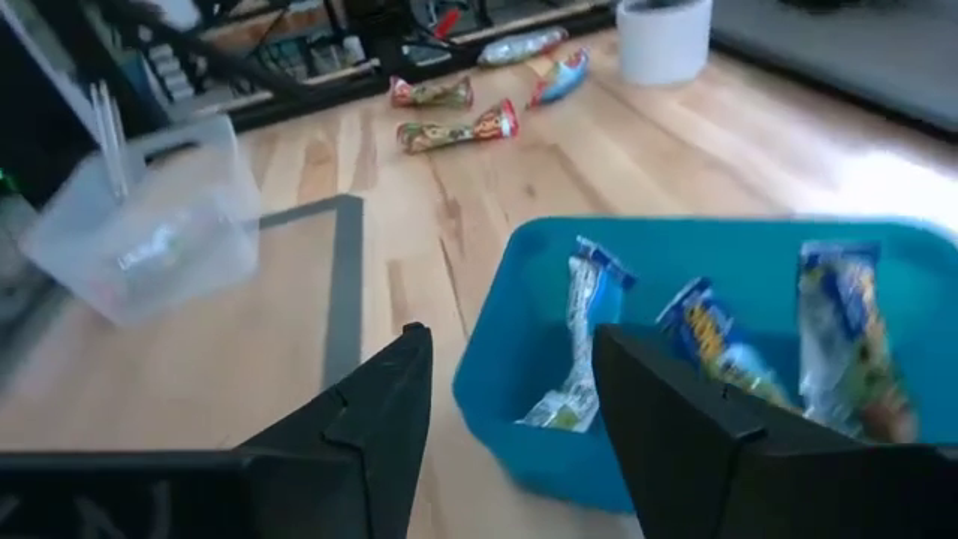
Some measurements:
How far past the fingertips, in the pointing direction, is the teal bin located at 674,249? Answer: Approximately 5.2 inches.
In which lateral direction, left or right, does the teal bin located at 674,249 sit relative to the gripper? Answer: Confirmed: right.
